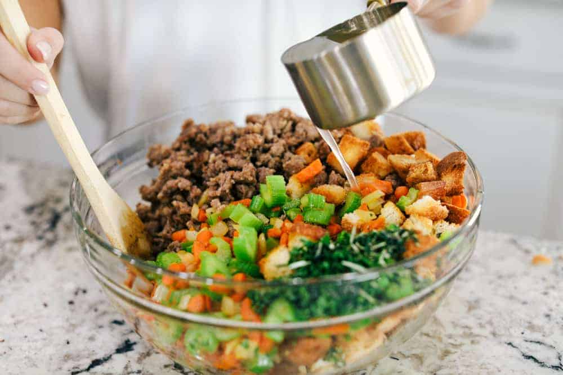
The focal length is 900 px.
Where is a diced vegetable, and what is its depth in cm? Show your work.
Location: (245, 244)
Opposite edges: (244, 261), (247, 226)
Span in pixels = √((247 - 244)² + (261 - 226)²) = 35 px
Real span ≈ 2.1 cm
Depth = focal length × real span / span in pixels = 900 × 2.1 / 35 = 54.0 cm
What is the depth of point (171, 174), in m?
0.642
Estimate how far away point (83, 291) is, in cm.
66.1
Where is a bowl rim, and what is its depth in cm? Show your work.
Location: (275, 282)
Opposite edges: (72, 215), (477, 217)
Span in pixels = √((477 - 72)² + (217 - 215)²) = 405 px
Real span ≈ 23.3 cm
Depth = focal length × real span / span in pixels = 900 × 23.3 / 405 = 51.8 cm
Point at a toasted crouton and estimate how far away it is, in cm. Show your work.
Location: (452, 172)
Opposite edges: (452, 194), (453, 152)
Span in pixels = √((453 - 452)² + (194 - 152)²) = 42 px
Real span ≈ 2.8 cm
Depth = focal length × real span / span in pixels = 900 × 2.8 / 42 = 60.0 cm
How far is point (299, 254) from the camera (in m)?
0.514
